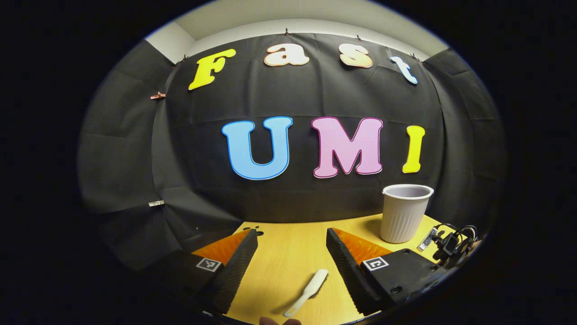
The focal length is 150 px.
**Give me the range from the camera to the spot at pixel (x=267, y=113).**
22.5 inches.

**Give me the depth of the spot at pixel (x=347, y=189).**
25.3 inches.

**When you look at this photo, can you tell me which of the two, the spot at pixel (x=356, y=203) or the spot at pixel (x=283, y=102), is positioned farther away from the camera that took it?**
The spot at pixel (x=356, y=203).

